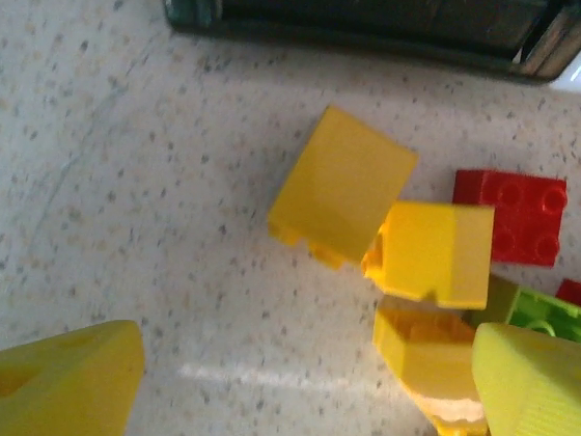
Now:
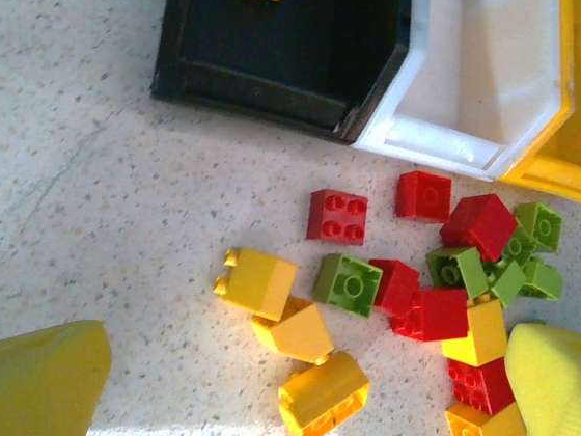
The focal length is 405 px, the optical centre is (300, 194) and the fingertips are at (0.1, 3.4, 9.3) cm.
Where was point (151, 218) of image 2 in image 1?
[203, 223]
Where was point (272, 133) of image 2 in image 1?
[392, 72]
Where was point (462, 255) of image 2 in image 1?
out of view
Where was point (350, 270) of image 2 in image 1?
[533, 313]
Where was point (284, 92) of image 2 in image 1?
out of view
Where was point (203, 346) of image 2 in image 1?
[287, 407]
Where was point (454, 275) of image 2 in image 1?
out of view
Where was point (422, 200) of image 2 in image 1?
out of view
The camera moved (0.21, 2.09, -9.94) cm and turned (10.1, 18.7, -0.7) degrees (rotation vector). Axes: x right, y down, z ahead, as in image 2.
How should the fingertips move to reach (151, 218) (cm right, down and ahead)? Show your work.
In image 1: (203, 223)
Lens distortion: small
Corrected for the turn = (203, 223) rotated by (-10.1, -18.7, 0.7) degrees = (38, 305)
Parallax in x = 38 − 151 = -113 px
Pixels from centre = 38 − 300 = -262 px
Depth = (focal length × move right − pixels from centre × move ahead) / parallax = (405 × 0.21 − (-262) × (-9.94)) / (-113) = (85.05 − 2604.28) / (-113) = -2519.23 / (-113) = 22.3 cm
Right of the camera = (x − centre x) × depth / focal length = (151 − 300) × 22.3 / 405 = -8.2 cm
Down from the camera = (y − centre y) × depth / focal length = (218 − 194) × 22.3 / 405 = 1.3 cm
Offset = (right, down, depth) − fingertips = (-8.2, 1.3, 22.3) − (0.1, 3.4, 9.3) = (-8.3, -2.1, 13.0) cm
Between the fingers? no
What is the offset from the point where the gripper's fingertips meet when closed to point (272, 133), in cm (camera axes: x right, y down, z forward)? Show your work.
In image 1: (392, 72)
Lens distortion: small
Corrected for the turn = (392, 72) rotated by (-10.1, -18.7, 0.7) degrees = (258, 149)
Parallax in y = 149 − 133 = 16 px
Pixels from centre = 149 − 194 = -45 px
Depth = (focal length × move down − pixels from centre × move ahead) / parallax = (405 × 2.09 − (-45) × (-9.94)) / 16 = (846.45 − 447.3) / 16 = 399.15 / 16 = 24.9 cm
Right of the camera = (x − centre x) × depth / focal length = (272 − 300) × 24.9 / 405 = -1.7 cm
Down from the camera = (y − centre y) × depth / focal length = (133 − 194) × 24.9 / 405 = -3.8 cm
Offset = (right, down, depth) − fingertips = (-1.7, -3.8, 24.9) − (0.1, 3.4, 9.3) = (-1.8, -7.2, 15.6) cm
Between the fingers? no
